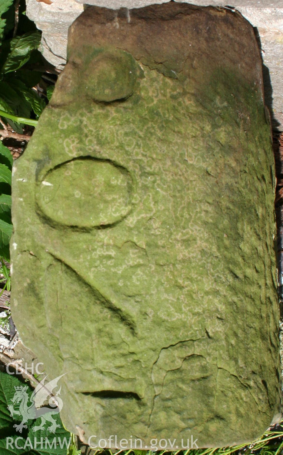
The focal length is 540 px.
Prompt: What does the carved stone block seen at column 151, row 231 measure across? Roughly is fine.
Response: 348 millimetres

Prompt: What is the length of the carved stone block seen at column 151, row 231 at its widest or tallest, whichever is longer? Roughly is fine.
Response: 580 millimetres

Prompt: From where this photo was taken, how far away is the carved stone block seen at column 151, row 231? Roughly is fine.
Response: 705 millimetres

